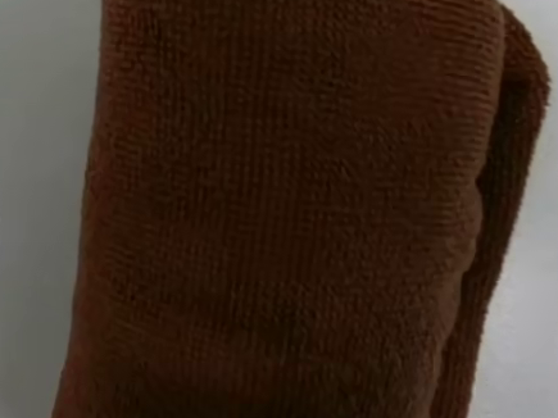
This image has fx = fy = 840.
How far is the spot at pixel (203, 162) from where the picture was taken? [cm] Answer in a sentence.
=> Looking through the camera, the spot at pixel (203, 162) is about 11.7 cm away.
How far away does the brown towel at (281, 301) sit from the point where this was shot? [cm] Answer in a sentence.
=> Measured from the camera, the brown towel at (281, 301) is 12.0 cm away.
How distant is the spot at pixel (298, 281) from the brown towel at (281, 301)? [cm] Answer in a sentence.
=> The Euclidean distance from the brown towel at (281, 301) to the spot at pixel (298, 281) measures 0.4 cm.
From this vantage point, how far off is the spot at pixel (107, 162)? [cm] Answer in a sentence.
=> The camera sees the spot at pixel (107, 162) at a depth of 12.1 cm.
